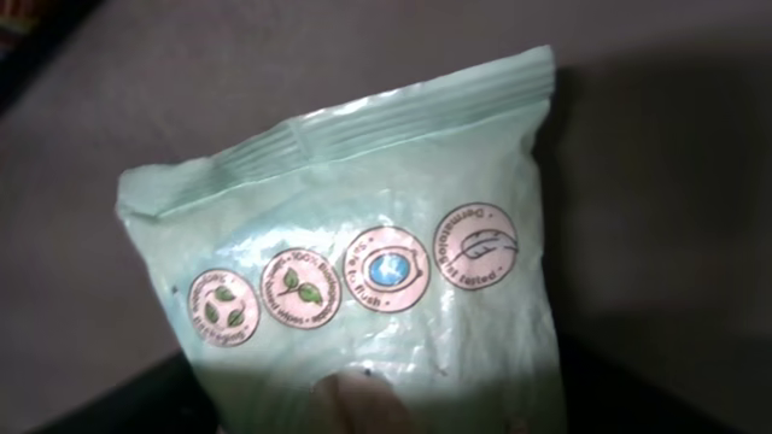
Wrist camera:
- claw alignment to the pale green wipes pack: 0.3 in to the left, 1.6 in up
- distance camera to the pale green wipes pack: 2.5 in
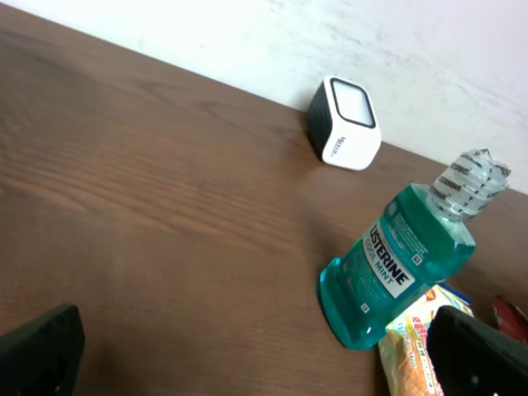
- distance camera to the bottle: 9.6 in
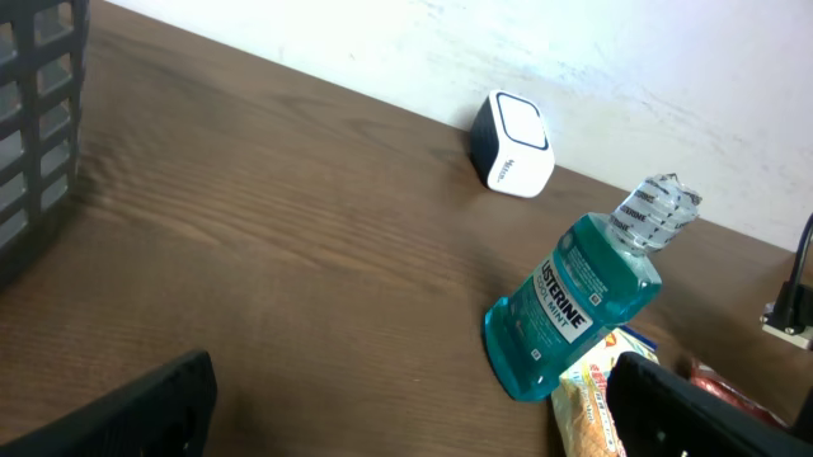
- distance camera to the blue plastic mouthwash bottle: 9.5 in
